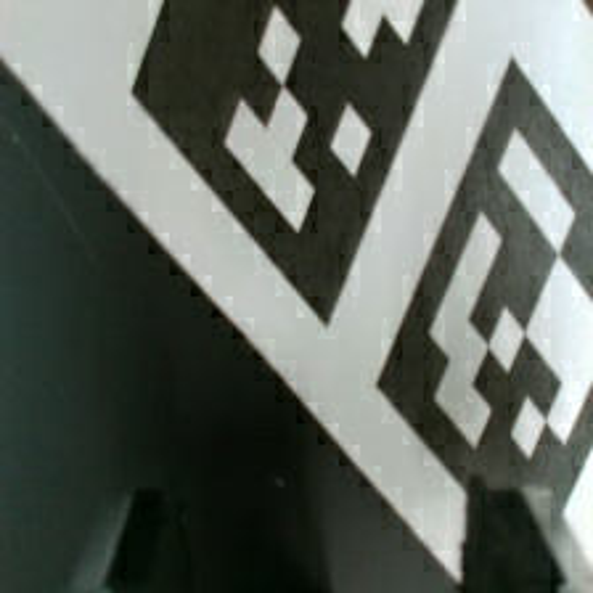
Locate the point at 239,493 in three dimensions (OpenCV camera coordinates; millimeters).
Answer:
(-14, 25, 93)

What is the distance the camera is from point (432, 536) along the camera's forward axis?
9.7 cm

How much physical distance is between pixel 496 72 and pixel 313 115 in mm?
38

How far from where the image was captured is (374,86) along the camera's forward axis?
8.6 centimetres

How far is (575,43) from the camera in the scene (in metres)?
0.088

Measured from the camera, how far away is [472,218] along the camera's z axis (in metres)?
0.090

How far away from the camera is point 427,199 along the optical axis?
0.089 meters

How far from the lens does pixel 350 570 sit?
97 mm

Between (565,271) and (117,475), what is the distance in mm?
101

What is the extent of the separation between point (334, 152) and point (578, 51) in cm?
5.3

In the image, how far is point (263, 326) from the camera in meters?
0.089

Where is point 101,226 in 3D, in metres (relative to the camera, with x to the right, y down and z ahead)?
(-0.040, -0.007, 0.085)

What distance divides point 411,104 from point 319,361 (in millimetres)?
36

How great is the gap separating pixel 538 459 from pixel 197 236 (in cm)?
8.2

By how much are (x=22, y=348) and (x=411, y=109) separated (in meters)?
0.085

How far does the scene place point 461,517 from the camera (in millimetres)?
97

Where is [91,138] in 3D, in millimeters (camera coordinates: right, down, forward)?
(-42, -17, 83)

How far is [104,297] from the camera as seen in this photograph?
0.285 ft
